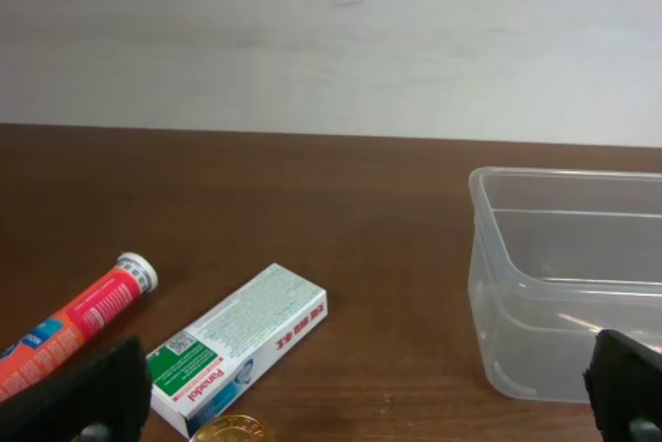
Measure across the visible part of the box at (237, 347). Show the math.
Real size ≈ 5.3 cm
Endpoints: (210, 311), (259, 376)
Apparent size = √((259 − 210)² + (376 − 311)²) = 81 px
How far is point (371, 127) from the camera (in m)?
0.633
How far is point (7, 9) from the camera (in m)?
0.565
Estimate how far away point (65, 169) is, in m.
0.526
